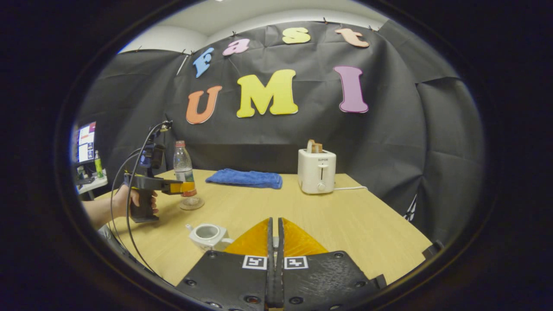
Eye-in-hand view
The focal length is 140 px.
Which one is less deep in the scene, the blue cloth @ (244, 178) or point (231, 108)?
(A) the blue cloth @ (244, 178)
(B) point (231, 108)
A
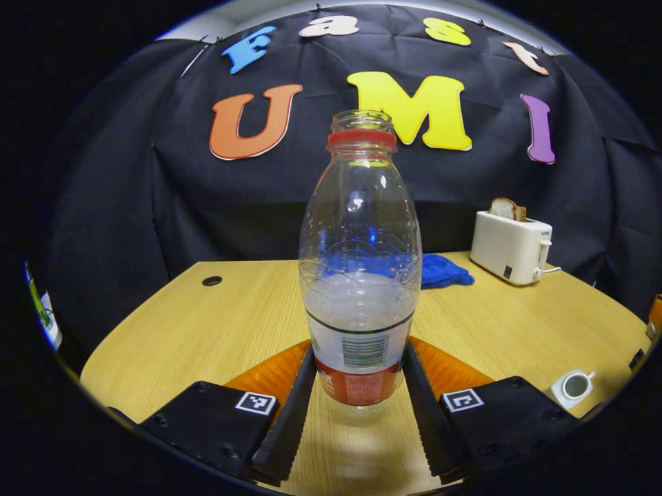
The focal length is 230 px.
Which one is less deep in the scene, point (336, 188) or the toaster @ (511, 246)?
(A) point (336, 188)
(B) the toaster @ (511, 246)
A
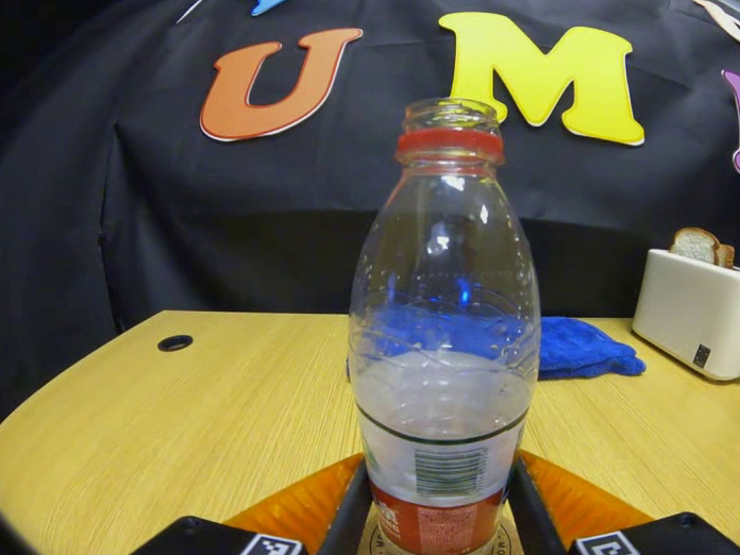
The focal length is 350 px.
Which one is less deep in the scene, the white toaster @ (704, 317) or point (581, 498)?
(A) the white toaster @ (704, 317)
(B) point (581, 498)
B
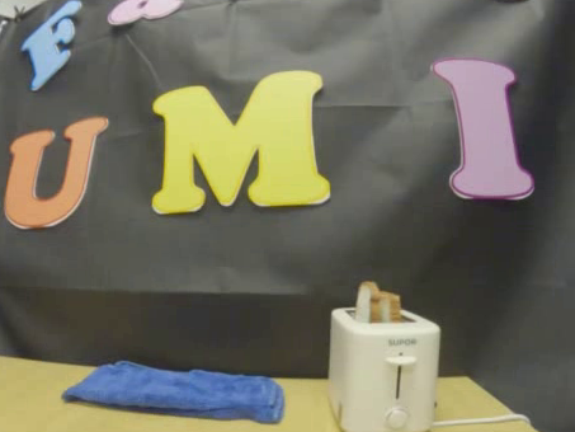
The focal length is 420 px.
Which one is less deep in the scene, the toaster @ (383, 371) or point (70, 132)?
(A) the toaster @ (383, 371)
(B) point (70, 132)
A
